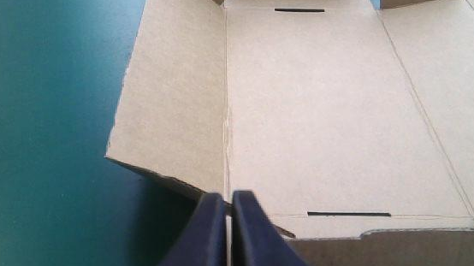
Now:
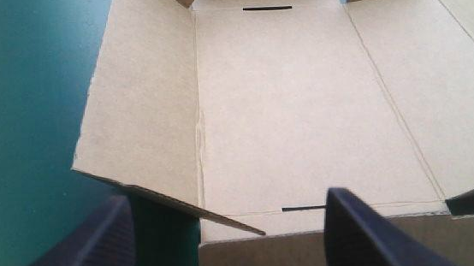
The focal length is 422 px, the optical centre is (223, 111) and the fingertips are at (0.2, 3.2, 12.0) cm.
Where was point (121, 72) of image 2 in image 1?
[154, 65]
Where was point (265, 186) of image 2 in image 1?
[291, 189]
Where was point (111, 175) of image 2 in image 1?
[144, 166]
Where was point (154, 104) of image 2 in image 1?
[185, 99]
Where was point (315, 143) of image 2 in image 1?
[343, 149]
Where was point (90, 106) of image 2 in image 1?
[124, 96]
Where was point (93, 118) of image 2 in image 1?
[127, 108]
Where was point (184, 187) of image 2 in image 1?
[211, 183]
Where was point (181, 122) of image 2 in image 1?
[210, 119]
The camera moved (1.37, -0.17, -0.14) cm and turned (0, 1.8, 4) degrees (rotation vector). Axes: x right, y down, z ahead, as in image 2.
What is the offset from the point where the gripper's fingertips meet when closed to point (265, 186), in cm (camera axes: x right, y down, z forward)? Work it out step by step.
Same point in image 1: (291, 189)
Lens distortion: small
With the camera's turn undone = (291, 189) rotated by (0, -1.8, -4) degrees = (283, 184)
Disparity in x = 283 - 265 = 18 px
Pixels from centre = 283 - 223 = 60 px
Depth = (focal length × move right - pixels from centre × move ahead) / disparity = (422 × 1.37 - 60 × (-0.14)) / 18 = (578.14 - (-8.4)) / 18 = 586.54 / 18 = 32.6 cm
Right of the camera = (x - centre x) × depth / focal length = (265 - 223) × 32.6 / 422 = 3.2 cm
Down from the camera = (y - centre y) × depth / focal length = (186 - 111) × 32.6 / 422 = 5.8 cm
From the fingertips = (right, down, depth) - fingertips = (3.2, 5.8, 32.6) - (0.2, 3.2, 12.0) = (3.0, 2.6, 20.6) cm
Between the fingers? no
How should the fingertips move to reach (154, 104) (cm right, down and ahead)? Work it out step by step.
Same point in image 1: (185, 99)
Lens distortion: small
With the camera's turn undone = (185, 99) rotated by (0, -1.8, -4) degrees = (171, 102)
Disparity in x = 171 - 154 = 17 px
Pixels from centre = 171 - 223 = -52 px
Depth = (focal length × move right - pixels from centre × move ahead) / disparity = (422 × 1.37 - (-52) × (-0.14)) / 17 = (578.14 - 7.28) / 17 = 570.86 / 17 = 33.6 cm
Right of the camera = (x - centre x) × depth / focal length = (154 - 223) × 33.6 / 422 = -5.5 cm
Down from the camera = (y - centre y) × depth / focal length = (104 - 111) × 33.6 / 422 = -0.6 cm
From the fingertips = (right, down, depth) - fingertips = (-5.5, -0.6, 33.6) - (0.2, 3.2, 12.0) = (-5.7, -3.8, 21.6) cm
Between the fingers? no
